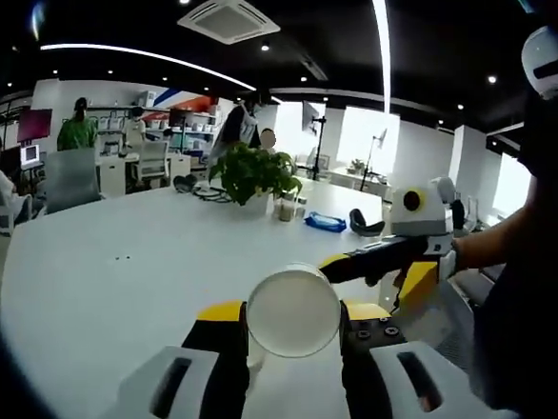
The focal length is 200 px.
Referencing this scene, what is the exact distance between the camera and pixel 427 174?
4.257 m

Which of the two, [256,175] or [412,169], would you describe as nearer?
[256,175]

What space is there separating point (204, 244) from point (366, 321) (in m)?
0.569

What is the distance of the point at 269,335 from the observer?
90mm

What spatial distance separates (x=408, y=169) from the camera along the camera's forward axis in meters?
4.547

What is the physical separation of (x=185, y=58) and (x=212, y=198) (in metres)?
3.802

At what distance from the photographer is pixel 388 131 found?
15.259 ft

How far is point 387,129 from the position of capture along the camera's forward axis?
245.1cm

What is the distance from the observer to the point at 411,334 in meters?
0.256

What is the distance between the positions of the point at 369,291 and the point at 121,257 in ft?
2.183

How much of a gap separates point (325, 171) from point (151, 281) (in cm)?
390.5

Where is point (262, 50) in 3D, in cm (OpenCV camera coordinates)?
(-38.4, -313.9, 308.2)

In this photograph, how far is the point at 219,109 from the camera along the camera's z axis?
5.703m

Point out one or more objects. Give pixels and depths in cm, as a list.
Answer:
- potted plant [252, 174]: 74.4 cm
- white table [124, 255]: 42.3 cm
- white paper cup [293, 312]: 9.4 cm

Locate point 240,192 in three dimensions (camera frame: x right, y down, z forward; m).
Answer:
(-0.157, -0.067, 0.808)

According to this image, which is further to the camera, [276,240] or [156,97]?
[156,97]

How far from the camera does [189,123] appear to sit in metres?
3.635

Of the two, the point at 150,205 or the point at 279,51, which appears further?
the point at 279,51
